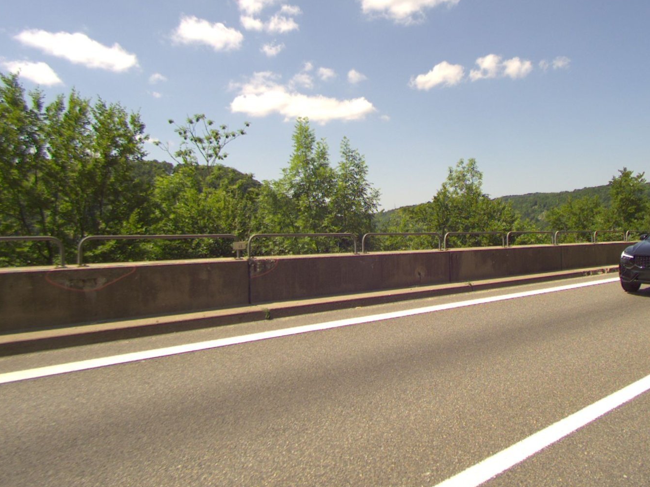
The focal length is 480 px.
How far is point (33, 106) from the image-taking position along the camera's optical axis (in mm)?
12022

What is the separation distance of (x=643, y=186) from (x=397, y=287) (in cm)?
2928

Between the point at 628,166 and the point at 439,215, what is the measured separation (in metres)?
18.9

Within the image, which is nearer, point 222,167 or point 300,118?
point 300,118

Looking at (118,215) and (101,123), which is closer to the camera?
(101,123)

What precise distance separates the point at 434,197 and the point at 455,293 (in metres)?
12.5

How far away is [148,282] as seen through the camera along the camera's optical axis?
283 inches

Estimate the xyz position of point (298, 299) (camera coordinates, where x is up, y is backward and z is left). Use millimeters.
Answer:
(-915, -8416, 433)

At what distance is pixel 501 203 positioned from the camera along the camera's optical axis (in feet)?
74.0

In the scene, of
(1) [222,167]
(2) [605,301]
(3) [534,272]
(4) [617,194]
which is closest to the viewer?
(2) [605,301]

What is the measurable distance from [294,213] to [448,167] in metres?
18.6

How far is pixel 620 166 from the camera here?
104 feet

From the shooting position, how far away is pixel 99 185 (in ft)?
40.5

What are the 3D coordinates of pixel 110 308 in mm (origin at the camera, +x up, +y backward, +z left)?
(-850, -6918, 2897)

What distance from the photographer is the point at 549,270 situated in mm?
12970

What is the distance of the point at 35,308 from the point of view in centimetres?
642

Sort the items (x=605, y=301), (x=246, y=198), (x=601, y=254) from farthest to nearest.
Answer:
(x=246, y=198), (x=601, y=254), (x=605, y=301)

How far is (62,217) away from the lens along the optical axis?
40.1 ft

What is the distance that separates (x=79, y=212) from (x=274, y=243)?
619cm

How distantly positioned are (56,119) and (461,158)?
2567cm

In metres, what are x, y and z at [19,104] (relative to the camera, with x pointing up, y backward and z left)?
(3.17, -11.98, 7.17)

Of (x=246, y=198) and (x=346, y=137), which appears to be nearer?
(x=346, y=137)

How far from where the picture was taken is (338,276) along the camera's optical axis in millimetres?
9132
